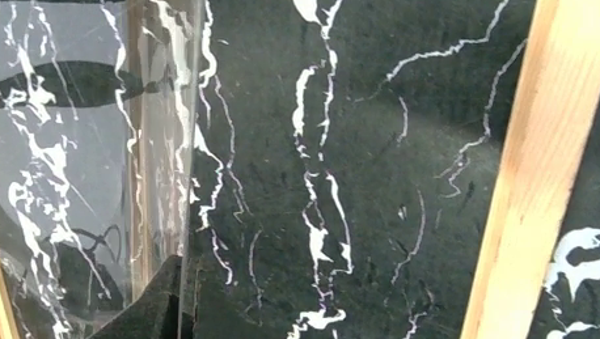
**Question:** Is the pane near x=79, y=79 less than 19 cm from the camera?
**Answer:** No

**Question:** Quick check: how far is the pane near x=79, y=79 from pixel x=153, y=30? (in centimetres)
**Answer:** Roughly 5.5 cm

**Question:** Tell me if pixel x=324, y=200 is farther away than pixel x=129, y=276.
**Answer:** No

**Question:** Camera-to-pixel x=366, y=190 range? (in centimetres)
**Answer:** Roughly 21.6 cm

**Question:** Given pixel x=153, y=30 and pixel x=468, y=105, return the one closer to the camera.
**Answer:** Pixel x=468, y=105

**Question:** What's the z-distance of pixel x=380, y=80 from the camera? (in centimetres)
**Answer:** Roughly 19.8 cm

**Question:** Is pixel x=543, y=169 less than 25 cm away from where the picture was taken?
**Answer:** Yes

**Question:** Measure pixel x=324, y=200 to pixel x=468, y=105, straight line. (in centimetres)
**Answer:** Roughly 6.5 cm

